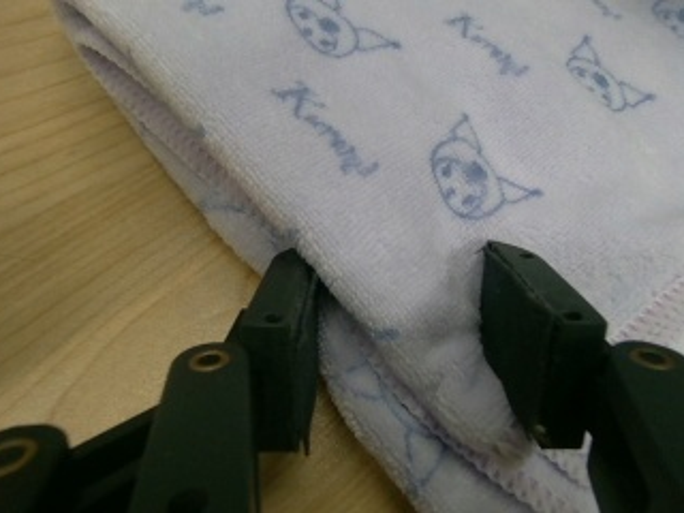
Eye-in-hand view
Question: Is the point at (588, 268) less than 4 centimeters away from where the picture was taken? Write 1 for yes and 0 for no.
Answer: 0

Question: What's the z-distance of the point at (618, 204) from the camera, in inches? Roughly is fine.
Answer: 4

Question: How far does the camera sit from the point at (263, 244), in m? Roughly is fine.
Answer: 0.09

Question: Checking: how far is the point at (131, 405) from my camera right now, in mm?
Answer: 96

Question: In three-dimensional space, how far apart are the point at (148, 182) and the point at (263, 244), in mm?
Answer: 46

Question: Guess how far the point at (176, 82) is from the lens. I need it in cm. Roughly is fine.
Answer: 8

